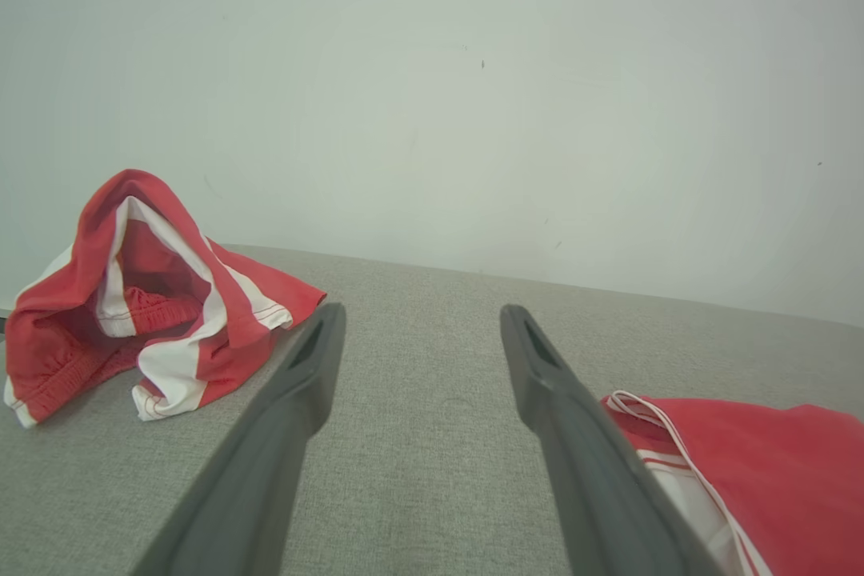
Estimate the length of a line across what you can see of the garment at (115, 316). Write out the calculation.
True span ≈ 12.9 cm
Edge pixels: (49, 266), (221, 395)
Span in pixels = √((221 - 49)² + (395 - 266)²) = 215 px
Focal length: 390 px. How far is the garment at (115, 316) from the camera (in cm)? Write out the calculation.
Distance from the camera = focal length × true span / span in pixels = 390 × 12.9 / 215 = 23.4 cm
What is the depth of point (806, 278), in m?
0.67
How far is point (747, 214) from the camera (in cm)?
62.4
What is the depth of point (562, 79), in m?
0.55
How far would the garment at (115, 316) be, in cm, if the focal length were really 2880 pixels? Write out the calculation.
Distance from the camera = focal length × true span / span in pixels = 2880 × 12.9 / 215 = 172.8 cm
